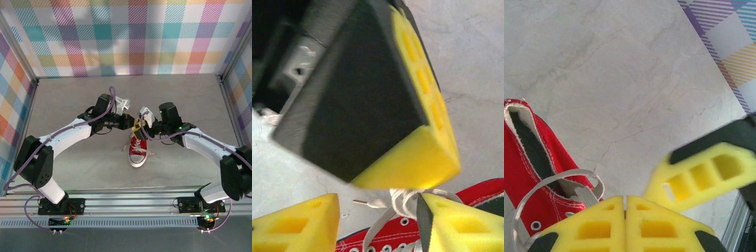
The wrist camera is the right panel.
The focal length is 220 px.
What's nearer the camera in this picture, the red canvas sneaker at (507, 153) or the point at (657, 14)?
=> The red canvas sneaker at (507, 153).
How far apart are the point at (631, 177) and the red canvas sneaker at (507, 153) in real space, point to point? (Unit: centimetres)
=> Approximately 17.0 centimetres.
Tell me: the point at (620, 245) or the point at (631, 177), which is nearer the camera?
=> The point at (620, 245).
The point at (662, 94) is further than the point at (616, 79) by how much? (Unit: centimetres)
=> Approximately 5.6 centimetres.
